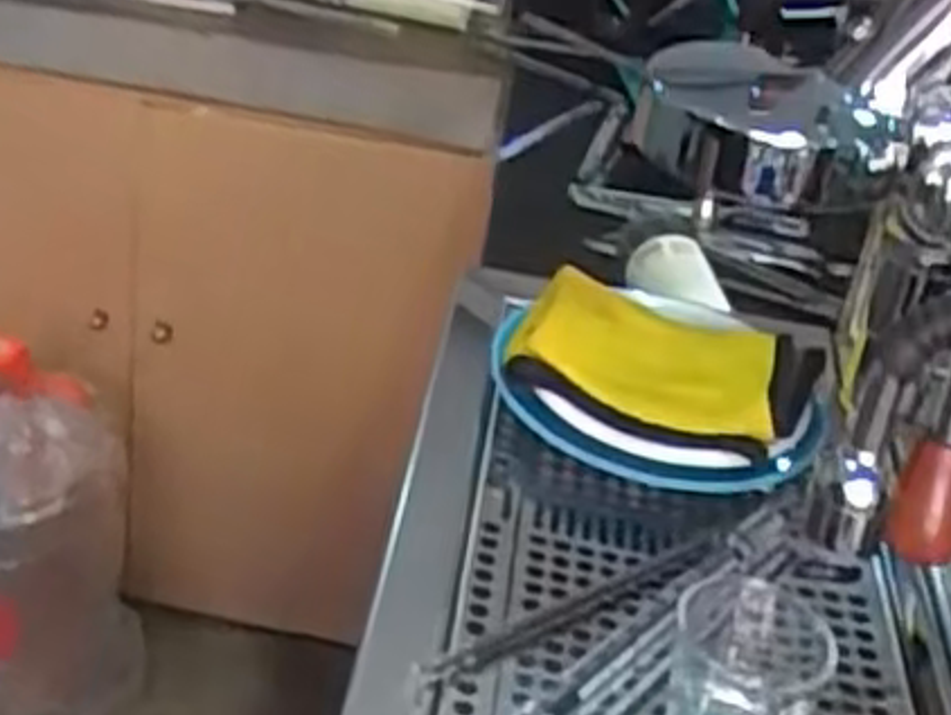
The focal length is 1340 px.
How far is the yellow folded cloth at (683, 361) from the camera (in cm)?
62.2
